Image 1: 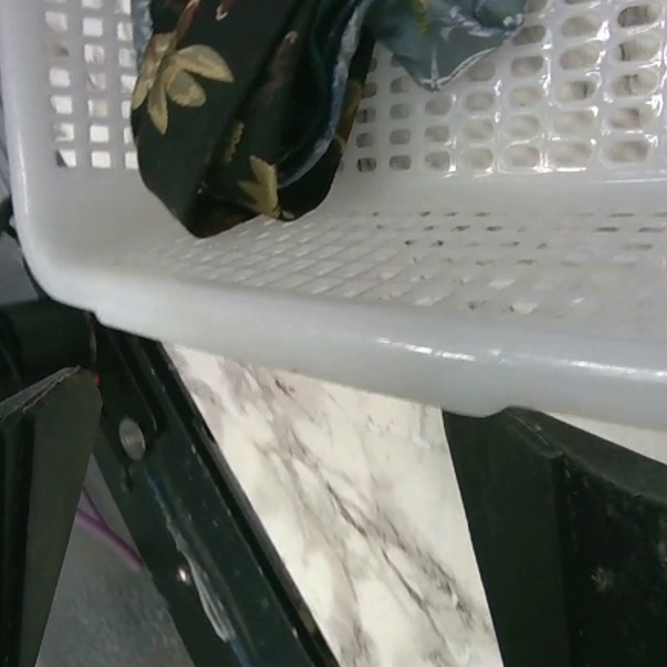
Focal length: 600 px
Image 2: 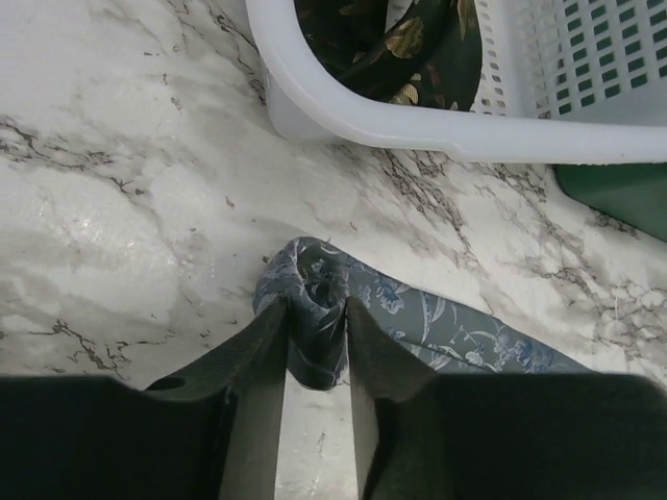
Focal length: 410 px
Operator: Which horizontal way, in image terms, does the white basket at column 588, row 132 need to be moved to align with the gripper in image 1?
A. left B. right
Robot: A. left
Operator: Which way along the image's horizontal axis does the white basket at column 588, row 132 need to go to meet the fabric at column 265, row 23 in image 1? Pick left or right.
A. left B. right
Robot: A. left
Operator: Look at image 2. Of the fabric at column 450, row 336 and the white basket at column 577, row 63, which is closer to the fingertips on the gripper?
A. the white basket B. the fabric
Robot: B. the fabric
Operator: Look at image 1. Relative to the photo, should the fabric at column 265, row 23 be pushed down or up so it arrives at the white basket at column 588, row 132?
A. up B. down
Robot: B. down
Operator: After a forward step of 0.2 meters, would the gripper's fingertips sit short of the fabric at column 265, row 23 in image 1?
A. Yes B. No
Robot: B. No
